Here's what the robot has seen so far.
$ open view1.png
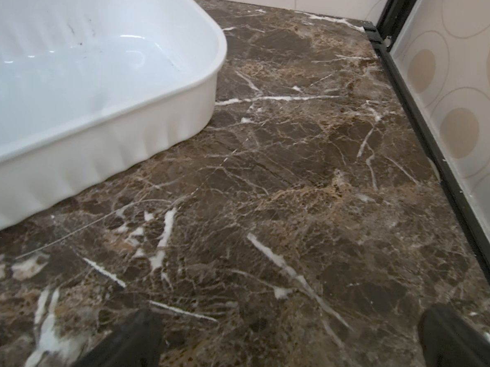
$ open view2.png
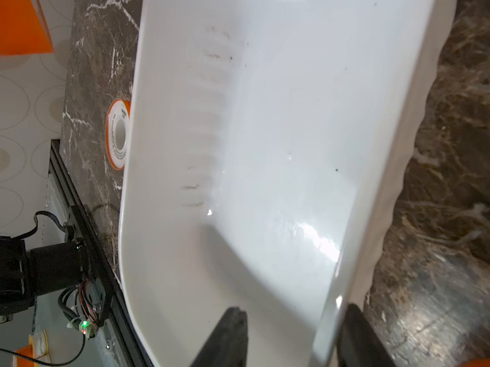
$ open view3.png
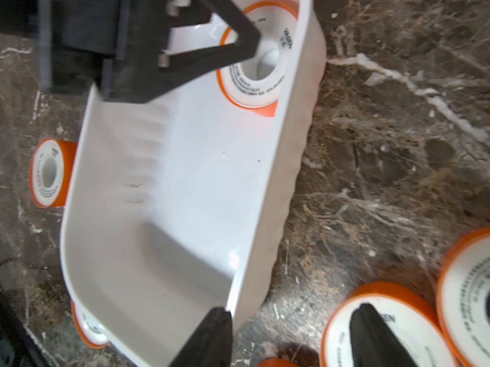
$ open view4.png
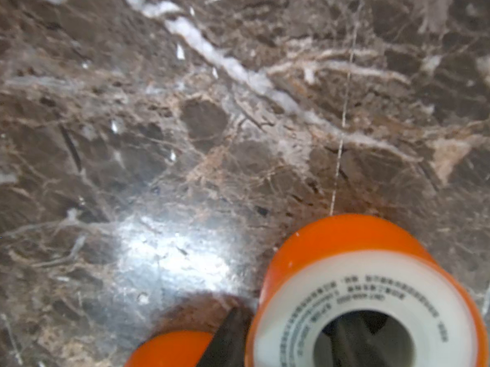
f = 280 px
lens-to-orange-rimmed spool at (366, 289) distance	7.5 cm
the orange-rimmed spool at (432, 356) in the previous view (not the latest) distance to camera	13.4 cm
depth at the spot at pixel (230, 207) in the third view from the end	20.9 cm
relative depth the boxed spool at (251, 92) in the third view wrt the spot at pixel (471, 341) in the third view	6.6 cm
